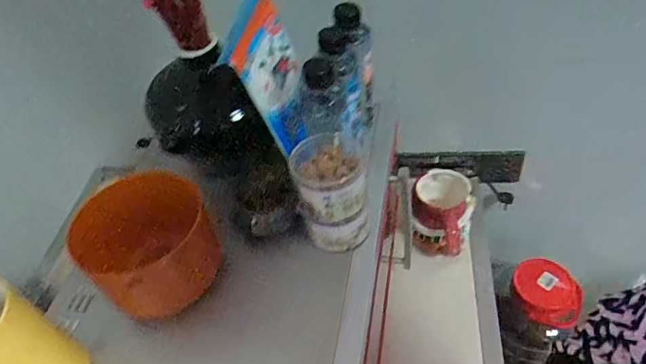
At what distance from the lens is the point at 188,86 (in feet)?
1.825

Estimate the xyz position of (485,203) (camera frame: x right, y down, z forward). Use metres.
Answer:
(0.356, 0.047, 1.065)

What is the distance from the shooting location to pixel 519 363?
1.046 m

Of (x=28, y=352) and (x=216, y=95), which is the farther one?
(x=216, y=95)

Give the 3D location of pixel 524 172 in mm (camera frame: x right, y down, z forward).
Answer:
(421, -19, 1012)

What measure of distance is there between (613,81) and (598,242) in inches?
19.41

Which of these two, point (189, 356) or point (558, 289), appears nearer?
point (189, 356)

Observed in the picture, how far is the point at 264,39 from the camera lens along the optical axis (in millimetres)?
557

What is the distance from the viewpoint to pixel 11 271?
2.787ft

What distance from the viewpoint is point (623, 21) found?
2.209 ft

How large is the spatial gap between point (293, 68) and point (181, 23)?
144mm

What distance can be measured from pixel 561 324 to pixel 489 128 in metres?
0.474

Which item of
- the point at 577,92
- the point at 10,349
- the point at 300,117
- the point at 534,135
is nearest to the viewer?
the point at 10,349

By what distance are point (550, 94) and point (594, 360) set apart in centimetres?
58.3

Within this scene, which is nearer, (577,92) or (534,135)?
(577,92)

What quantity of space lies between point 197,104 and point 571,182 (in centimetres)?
81.6

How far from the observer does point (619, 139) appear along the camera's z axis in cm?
93.2

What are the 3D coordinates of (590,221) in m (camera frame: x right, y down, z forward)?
(0.612, 0.091, 1.106)

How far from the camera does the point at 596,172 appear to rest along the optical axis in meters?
1.006

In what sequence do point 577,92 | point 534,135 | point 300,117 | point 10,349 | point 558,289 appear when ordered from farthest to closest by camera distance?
point 558,289, point 534,135, point 577,92, point 300,117, point 10,349

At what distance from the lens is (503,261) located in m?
1.193

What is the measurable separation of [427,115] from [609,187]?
1.582ft

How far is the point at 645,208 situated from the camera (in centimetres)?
107.6
